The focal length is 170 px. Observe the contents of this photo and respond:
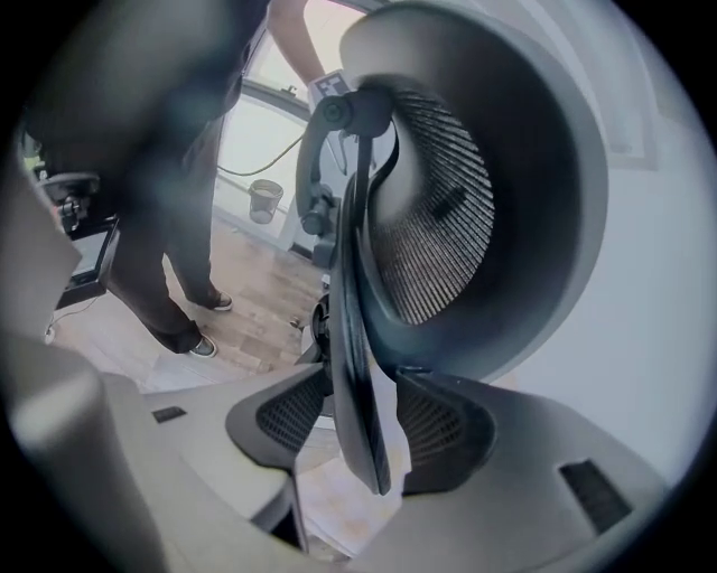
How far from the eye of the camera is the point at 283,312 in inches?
41.35

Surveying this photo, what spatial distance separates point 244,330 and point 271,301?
0.257m

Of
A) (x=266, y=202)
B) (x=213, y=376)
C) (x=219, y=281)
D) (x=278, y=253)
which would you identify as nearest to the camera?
(x=213, y=376)

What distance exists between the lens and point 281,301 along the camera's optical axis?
3.547 ft

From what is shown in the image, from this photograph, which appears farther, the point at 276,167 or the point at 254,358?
the point at 276,167

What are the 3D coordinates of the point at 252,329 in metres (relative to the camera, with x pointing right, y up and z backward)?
(-0.630, -0.260, -0.882)

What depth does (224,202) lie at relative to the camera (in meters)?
1.041

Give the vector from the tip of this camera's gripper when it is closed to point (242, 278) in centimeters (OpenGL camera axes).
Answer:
(-77.0, 10.2, -88.4)

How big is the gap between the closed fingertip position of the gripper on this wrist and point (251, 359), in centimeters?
97.8

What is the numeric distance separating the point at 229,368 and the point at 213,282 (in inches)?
20.80

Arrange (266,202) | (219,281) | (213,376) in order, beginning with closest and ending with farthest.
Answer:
1. (213,376)
2. (219,281)
3. (266,202)

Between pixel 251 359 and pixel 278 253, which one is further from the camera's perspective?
pixel 278 253

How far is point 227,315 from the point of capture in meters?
0.833

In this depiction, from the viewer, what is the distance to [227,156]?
1.001 meters

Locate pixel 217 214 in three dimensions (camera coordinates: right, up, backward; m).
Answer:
(-1.102, 0.554, -1.029)

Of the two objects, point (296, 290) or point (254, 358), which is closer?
point (254, 358)

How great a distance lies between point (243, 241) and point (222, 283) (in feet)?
1.292

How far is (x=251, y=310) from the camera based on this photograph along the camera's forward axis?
3.055 feet

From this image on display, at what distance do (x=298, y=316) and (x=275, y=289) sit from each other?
24.9cm

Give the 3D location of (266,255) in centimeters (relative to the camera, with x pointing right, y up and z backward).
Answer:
(-71.2, 22.6, -118.0)

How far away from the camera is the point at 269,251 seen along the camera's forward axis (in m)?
1.213

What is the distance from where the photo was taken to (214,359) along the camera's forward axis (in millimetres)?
683

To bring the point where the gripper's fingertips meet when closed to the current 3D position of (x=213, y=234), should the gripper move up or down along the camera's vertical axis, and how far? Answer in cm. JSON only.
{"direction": "up", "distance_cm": 42.4}

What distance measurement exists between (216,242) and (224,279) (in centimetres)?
31.5

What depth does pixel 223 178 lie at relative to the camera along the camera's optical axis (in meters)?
1.108

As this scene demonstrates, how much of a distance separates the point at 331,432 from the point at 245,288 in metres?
1.055
